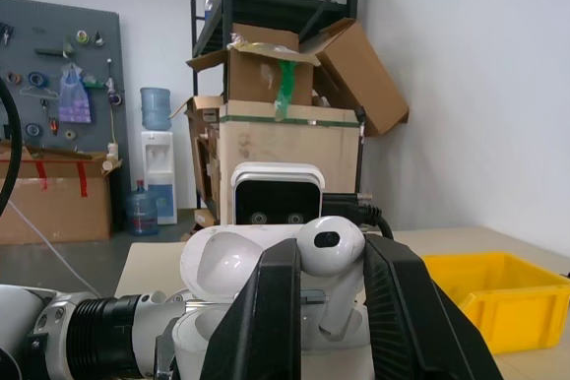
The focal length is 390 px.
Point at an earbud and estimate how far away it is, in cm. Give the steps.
Location: (330, 253)
Opposite edges: (326, 217), (337, 274)
Apparent size = sqrt((337 - 326)^2 + (274 - 217)^2) = 58 px
Actual size ≈ 1.5 cm
Depth = focal length * actual size / apparent size = 390 * 1.5 / 58 = 10.1 cm
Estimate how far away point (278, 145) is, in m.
1.128
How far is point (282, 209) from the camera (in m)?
0.199
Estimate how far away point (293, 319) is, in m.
0.064
